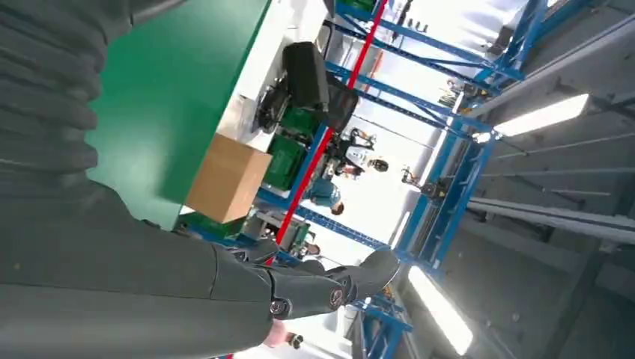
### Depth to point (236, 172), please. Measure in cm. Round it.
84 cm.

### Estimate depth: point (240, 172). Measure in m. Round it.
0.84 m.

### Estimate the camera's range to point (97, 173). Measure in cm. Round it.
52 cm.

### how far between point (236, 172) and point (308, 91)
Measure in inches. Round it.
17 in.

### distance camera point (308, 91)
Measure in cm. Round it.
110 cm.

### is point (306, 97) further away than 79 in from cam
No.

